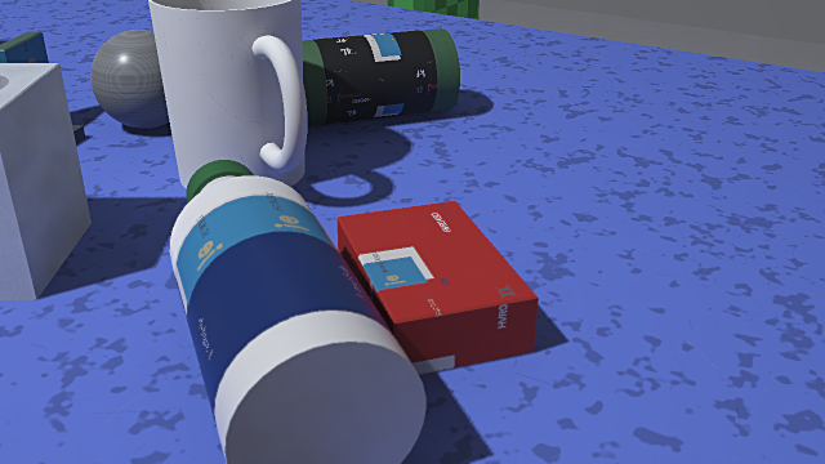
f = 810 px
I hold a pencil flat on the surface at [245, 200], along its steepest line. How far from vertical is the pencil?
~87 deg
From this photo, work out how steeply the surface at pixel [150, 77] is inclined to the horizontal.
~73 deg
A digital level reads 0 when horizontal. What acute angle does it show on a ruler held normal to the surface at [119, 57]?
~43 deg
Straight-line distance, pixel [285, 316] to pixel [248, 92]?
~189 mm
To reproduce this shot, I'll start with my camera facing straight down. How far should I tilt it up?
~62 deg
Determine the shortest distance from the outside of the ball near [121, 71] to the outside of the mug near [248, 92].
~36 mm
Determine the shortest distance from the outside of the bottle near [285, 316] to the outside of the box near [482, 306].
~8 mm
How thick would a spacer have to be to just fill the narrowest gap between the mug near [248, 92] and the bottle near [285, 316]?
~27 mm
